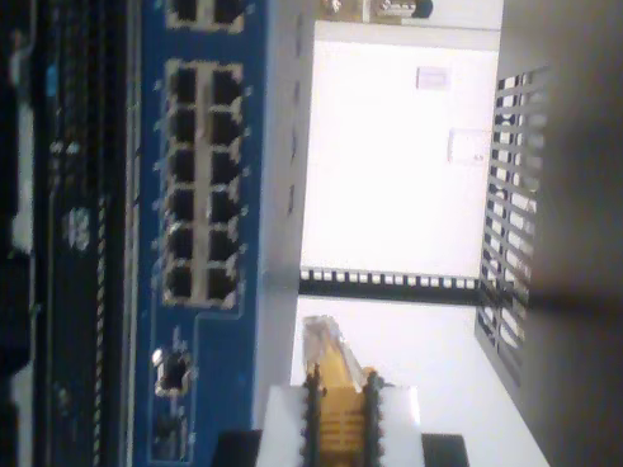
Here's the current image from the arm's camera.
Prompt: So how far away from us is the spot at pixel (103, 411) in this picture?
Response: 28.0 cm

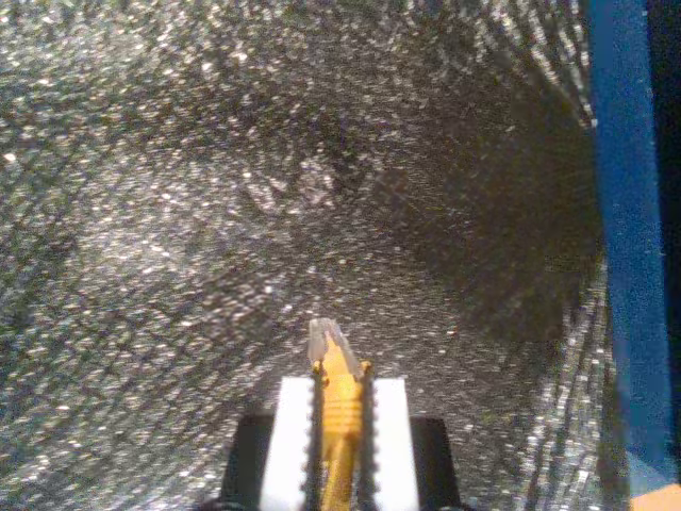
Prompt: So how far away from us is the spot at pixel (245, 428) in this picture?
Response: 21.4 cm

